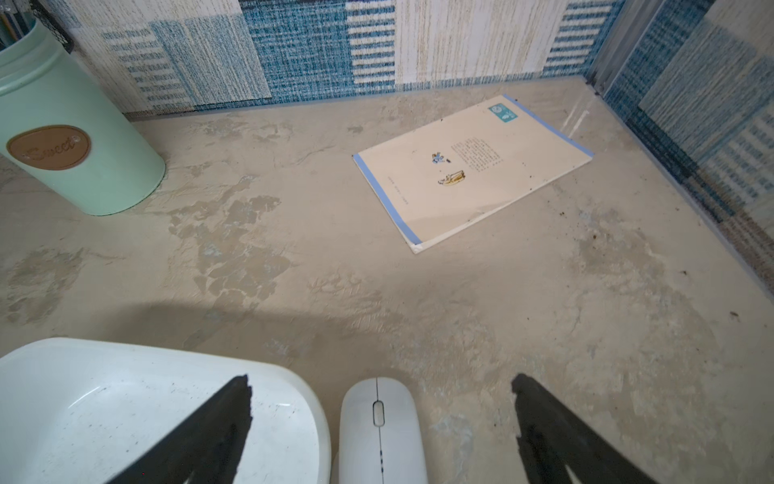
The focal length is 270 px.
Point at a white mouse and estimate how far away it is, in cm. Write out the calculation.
Pixel: (380, 437)
Endpoints: (340, 430), (419, 430)
Size in pixels = 419 − 340 = 79 px
True size ≈ 5.7 cm
Depth = focal length × true size / size in pixels = 270 × 5.7 / 79 = 19.5 cm
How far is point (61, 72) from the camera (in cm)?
25.5
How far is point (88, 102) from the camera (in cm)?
27.7
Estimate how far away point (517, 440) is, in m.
0.20
